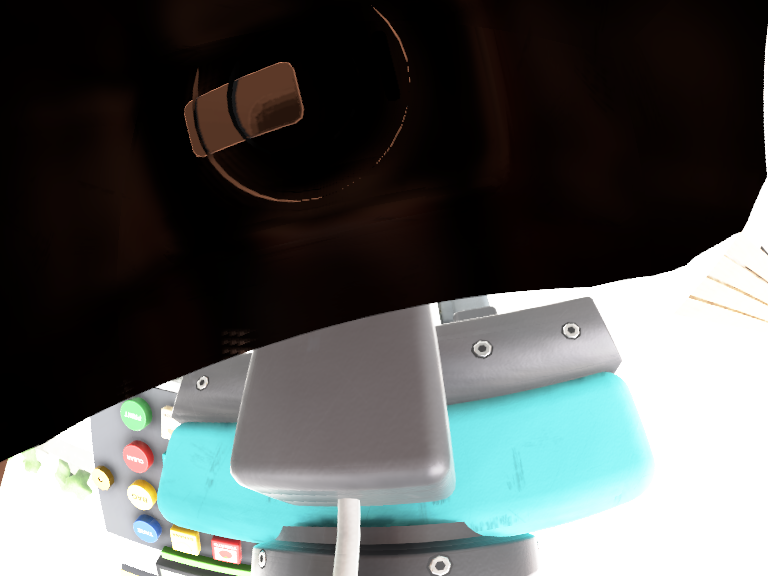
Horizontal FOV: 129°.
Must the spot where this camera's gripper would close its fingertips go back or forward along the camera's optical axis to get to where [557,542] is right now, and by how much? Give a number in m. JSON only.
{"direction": "forward", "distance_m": 0.320}

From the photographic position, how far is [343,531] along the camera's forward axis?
0.130 feet

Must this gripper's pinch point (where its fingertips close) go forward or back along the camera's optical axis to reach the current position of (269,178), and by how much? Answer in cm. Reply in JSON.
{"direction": "back", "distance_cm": 9.7}

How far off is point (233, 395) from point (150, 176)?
0.176ft

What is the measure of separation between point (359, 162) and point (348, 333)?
0.096 feet

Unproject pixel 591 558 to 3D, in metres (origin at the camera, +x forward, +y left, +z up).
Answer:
(0.448, -0.427, -0.557)

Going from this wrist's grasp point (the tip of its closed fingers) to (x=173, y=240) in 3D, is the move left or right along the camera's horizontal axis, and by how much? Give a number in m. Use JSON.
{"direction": "left", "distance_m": 0.042}

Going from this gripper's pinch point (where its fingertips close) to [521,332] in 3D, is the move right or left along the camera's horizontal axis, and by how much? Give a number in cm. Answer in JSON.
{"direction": "right", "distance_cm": 3.1}

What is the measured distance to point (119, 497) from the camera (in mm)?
258

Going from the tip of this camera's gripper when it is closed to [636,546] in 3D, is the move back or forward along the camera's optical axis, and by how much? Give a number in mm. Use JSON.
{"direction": "forward", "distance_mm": 306}

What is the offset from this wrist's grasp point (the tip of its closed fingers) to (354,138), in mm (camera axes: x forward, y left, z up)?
(-101, 4, -8)

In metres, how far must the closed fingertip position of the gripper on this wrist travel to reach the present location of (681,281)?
0.330

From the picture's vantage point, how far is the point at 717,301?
0.992 meters

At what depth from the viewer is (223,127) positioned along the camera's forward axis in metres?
0.054

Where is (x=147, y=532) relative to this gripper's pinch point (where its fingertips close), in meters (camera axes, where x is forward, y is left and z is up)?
(0.091, 0.266, -0.311)

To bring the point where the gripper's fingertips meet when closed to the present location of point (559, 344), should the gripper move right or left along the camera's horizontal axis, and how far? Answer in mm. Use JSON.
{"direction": "right", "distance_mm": 38}

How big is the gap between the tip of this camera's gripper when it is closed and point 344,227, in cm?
10.7

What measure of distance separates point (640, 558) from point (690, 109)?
950 mm

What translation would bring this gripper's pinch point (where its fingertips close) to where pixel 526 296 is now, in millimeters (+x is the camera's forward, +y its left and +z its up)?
(111, -120, -41)

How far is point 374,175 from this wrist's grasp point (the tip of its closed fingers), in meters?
0.100
